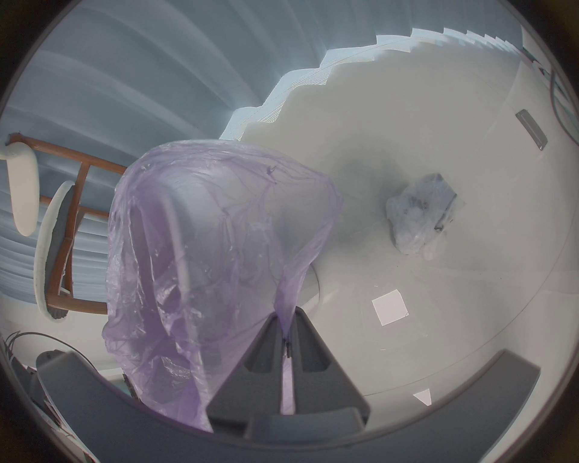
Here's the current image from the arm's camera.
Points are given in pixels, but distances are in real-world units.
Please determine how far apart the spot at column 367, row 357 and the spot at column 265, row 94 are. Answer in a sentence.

I'd say 68.9 centimetres.

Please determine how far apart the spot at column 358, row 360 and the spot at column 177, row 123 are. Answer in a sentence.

I'd say 72.1 centimetres.

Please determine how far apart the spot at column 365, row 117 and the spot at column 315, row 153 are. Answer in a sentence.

I'd say 14.7 centimetres.

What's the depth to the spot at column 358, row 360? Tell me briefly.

Somewhere near 20.7 centimetres.

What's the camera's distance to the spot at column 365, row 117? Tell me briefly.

28.1 centimetres.

